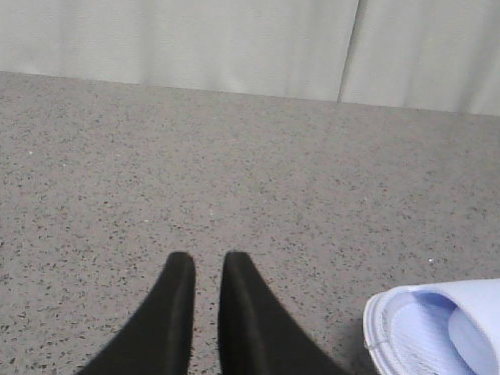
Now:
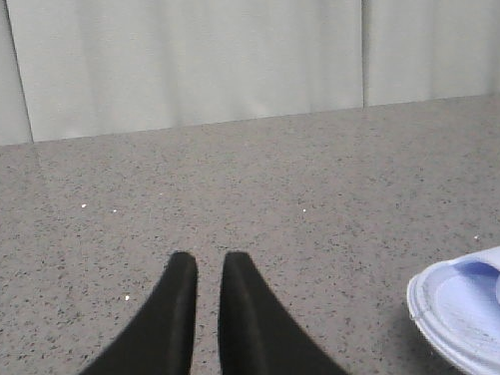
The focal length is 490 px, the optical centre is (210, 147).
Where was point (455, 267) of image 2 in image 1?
[413, 294]
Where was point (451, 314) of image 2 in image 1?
[405, 347]
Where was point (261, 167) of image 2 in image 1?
[227, 145]
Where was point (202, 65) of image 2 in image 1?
[184, 24]
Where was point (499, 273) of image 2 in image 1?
[456, 308]
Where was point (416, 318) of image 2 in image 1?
[371, 347]
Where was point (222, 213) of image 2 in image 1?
[179, 189]
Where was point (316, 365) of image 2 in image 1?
on the gripper
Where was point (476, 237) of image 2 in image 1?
[431, 261]
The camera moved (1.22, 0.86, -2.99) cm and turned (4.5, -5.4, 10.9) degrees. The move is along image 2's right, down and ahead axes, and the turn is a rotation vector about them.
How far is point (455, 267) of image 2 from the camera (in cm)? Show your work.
Match in image 1: (413, 294)
Lens distortion: small
With the camera's turn undone = (413, 294) rotated by (-4.5, 5.4, -10.9) degrees = (506, 296)
Parallax in x = 506 - 455 = 51 px
Pixels from centre = 506 - 210 = 296 px
Depth = (focal length * move right - pixels from centre * move ahead) / parallax = (490 * 1.22 - 296 * (-2.99)) / 51 = (597.8 - (-885.04)) / 51 = 1482.84 / 51 = 29.1 cm
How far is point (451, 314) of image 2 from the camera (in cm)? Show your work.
Match in image 1: (405, 347)
Lens distortion: small
With the camera's turn undone = (405, 347) rotated by (-4.5, 5.4, -10.9) degrees = (510, 355)
Parallax in x = 510 - 451 = 59 px
Pixels from centre = 510 - 210 = 300 px
Depth = (focal length * move right - pixels from centre * move ahead) / parallax = (490 * 1.22 - 300 * (-2.99)) / 59 = (597.8 - (-897)) / 59 = 1494.8 / 59 = 25.3 cm
